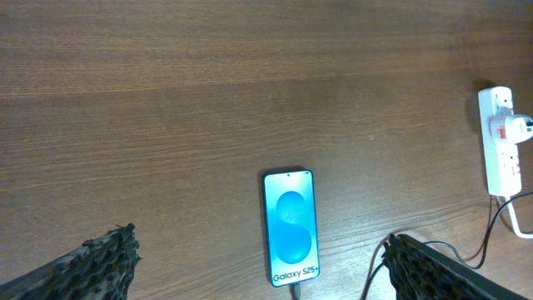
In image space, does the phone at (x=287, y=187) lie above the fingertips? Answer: Yes.
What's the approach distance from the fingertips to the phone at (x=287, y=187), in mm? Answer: ~246mm.
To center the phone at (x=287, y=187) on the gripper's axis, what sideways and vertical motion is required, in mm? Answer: Right 29mm; down 139mm.
